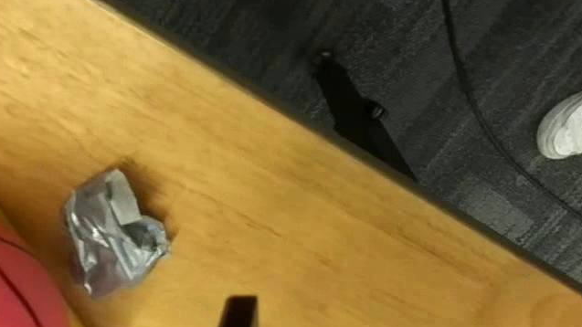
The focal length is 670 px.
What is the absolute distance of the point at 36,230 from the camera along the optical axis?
29.7 cm

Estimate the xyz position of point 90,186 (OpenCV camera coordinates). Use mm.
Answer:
(-81, 10, 275)

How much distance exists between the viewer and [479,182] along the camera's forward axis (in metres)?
1.260

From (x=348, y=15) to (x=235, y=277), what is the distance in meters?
0.923

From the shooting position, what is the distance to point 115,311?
31.0cm

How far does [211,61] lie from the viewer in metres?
0.283

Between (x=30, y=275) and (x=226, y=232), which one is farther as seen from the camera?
(x=226, y=232)

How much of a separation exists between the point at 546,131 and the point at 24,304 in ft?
3.713

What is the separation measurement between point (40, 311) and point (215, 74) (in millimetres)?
113

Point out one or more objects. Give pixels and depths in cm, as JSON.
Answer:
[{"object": "table", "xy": [319, 259], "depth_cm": 30.4}]

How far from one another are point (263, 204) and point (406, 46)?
3.102 ft

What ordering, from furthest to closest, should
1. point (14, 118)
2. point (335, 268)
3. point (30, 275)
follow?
1. point (335, 268)
2. point (14, 118)
3. point (30, 275)

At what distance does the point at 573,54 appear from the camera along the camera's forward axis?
120.5 cm

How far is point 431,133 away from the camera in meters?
1.230

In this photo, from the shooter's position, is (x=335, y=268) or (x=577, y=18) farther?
(x=577, y=18)

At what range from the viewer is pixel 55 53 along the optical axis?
0.896 ft

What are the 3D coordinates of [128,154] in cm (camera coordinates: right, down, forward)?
(-6.8, -0.3, 28.6)

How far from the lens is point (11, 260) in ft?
0.782
